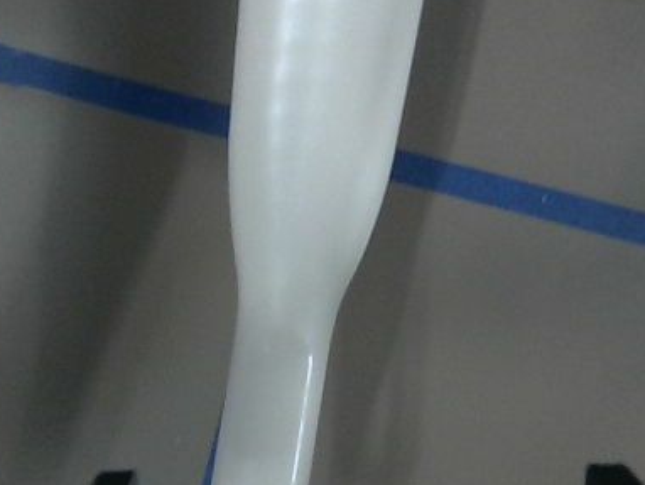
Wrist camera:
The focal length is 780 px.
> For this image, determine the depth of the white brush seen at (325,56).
15.9 cm
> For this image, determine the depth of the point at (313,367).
18.7 cm
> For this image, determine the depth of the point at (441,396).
25.5 cm
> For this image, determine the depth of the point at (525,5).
21.0 cm
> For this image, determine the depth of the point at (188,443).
26.6 cm
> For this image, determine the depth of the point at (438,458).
26.4 cm
